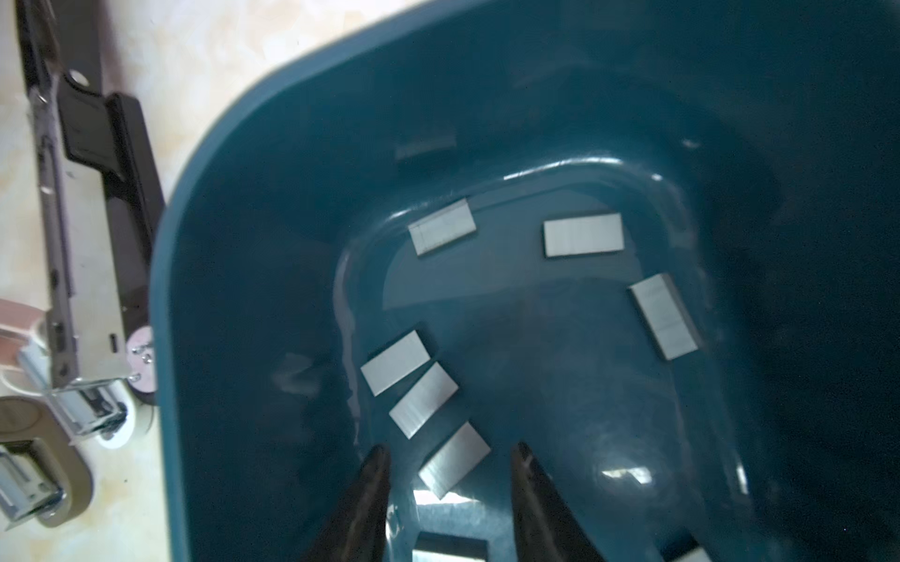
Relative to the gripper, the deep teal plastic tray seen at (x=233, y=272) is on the left.
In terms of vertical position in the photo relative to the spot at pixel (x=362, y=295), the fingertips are further down.
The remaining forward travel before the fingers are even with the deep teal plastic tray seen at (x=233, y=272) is 2 cm.
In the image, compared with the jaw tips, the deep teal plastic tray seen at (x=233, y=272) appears higher.
